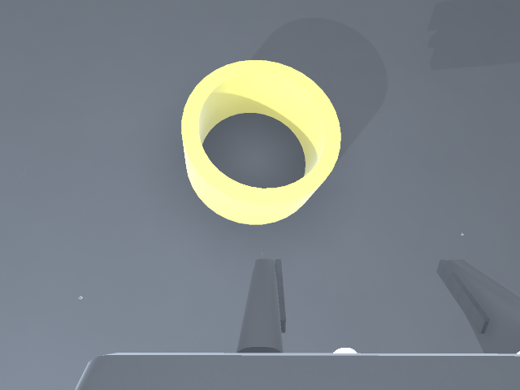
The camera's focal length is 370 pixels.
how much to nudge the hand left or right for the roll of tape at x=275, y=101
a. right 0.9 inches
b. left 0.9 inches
b.
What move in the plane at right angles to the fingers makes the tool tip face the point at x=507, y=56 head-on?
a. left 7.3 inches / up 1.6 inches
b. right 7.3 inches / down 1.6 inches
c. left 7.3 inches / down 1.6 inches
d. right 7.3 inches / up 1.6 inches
d.
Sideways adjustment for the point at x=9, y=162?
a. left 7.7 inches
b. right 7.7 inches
a.
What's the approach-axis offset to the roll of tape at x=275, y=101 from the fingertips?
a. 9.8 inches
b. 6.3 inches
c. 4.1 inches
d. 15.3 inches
b.
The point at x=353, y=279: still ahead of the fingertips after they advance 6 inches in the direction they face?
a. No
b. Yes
a.
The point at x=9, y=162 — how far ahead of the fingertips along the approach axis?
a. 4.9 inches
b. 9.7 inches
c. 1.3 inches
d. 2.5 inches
a.
